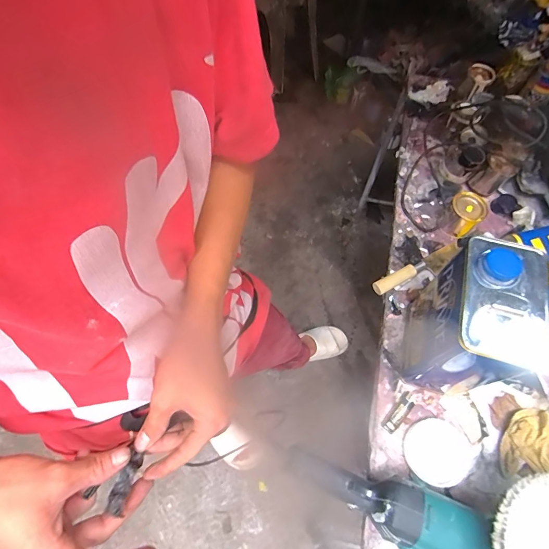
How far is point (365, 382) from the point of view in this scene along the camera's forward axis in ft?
4.285

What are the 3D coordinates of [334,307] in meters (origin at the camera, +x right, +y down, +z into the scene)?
(0.245, 0.136, 1.453)

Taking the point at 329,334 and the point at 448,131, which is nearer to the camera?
the point at 448,131

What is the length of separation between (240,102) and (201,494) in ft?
4.016

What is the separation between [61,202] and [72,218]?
0.014m

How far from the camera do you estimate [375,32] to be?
198.3cm

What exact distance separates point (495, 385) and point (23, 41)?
73.4 centimetres

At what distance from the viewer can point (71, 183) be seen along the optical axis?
0.210m

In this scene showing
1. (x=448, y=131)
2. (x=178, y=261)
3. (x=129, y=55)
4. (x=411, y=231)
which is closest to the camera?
(x=129, y=55)

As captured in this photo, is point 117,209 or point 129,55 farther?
point 117,209

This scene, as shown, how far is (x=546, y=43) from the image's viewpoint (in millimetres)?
1094

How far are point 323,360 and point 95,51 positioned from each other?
1.315 meters

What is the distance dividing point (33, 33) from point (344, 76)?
82.59 inches

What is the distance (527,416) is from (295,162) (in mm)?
1579

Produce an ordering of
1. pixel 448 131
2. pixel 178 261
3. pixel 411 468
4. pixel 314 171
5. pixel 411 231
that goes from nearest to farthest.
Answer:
pixel 178 261
pixel 411 468
pixel 411 231
pixel 448 131
pixel 314 171

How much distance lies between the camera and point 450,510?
18.79 inches

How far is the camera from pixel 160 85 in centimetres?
22.5

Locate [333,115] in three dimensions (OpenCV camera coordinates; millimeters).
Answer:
(342, -921, 2049)

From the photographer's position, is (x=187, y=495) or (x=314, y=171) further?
(x=314, y=171)

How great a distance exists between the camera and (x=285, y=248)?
158.7 cm

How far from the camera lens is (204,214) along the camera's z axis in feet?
1.153

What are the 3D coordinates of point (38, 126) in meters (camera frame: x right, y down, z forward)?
(-0.119, -0.074, 0.178)

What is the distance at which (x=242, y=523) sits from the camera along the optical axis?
1.102 metres
